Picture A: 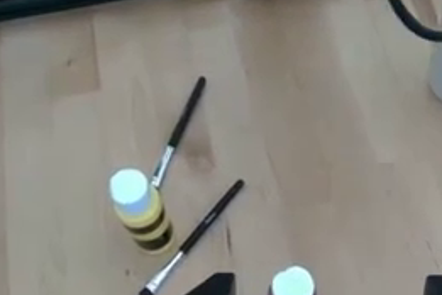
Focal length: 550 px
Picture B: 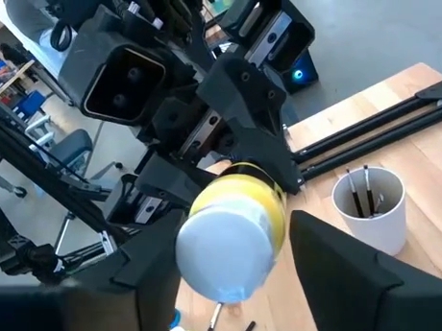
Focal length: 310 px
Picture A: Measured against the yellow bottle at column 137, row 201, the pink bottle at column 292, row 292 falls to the right in the image.
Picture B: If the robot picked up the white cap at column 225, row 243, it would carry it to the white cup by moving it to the right in the frame.
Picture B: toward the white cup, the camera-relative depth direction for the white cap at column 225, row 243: farther
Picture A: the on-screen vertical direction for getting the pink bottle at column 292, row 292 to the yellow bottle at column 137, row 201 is up
